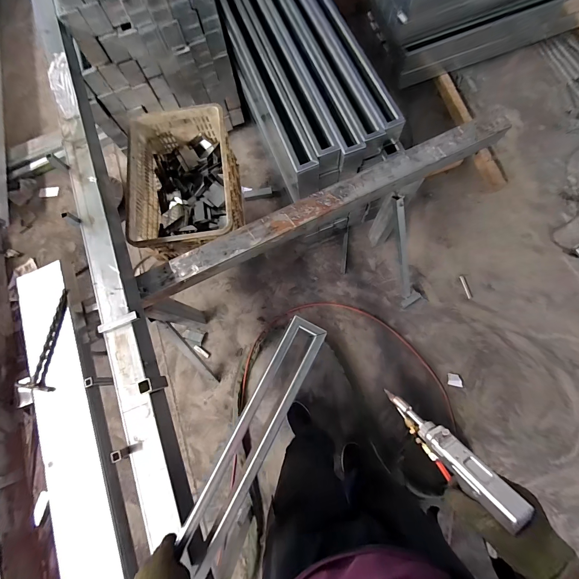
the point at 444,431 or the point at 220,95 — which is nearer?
the point at 444,431

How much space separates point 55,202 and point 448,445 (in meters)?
2.206

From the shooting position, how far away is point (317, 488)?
69.3 centimetres

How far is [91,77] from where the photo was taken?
1221mm

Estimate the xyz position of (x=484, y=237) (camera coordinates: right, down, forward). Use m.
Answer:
(1.031, -0.275, 1.513)

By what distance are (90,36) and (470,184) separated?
182.4cm

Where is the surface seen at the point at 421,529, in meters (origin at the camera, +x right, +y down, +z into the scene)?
(0.266, 0.483, 0.578)

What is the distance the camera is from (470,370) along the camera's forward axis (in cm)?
135.0

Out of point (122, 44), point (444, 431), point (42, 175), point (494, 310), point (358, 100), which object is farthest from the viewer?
point (42, 175)

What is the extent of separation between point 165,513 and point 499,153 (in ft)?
6.914

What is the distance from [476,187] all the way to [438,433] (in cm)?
151.8

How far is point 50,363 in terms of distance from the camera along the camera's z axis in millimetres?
786

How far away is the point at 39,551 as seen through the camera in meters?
0.681

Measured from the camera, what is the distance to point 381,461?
1.302 metres

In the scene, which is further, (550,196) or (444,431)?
(550,196)

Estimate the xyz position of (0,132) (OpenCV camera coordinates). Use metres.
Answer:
(-1.742, -0.947, 1.730)

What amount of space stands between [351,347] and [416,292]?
0.423 meters

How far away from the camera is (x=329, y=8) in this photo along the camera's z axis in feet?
3.483

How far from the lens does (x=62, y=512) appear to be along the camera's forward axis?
0.692 metres

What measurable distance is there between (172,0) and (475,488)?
165.3cm

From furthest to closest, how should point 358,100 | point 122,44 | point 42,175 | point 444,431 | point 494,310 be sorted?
point 42,175 > point 494,310 > point 122,44 > point 358,100 > point 444,431

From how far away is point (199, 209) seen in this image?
1.141 meters
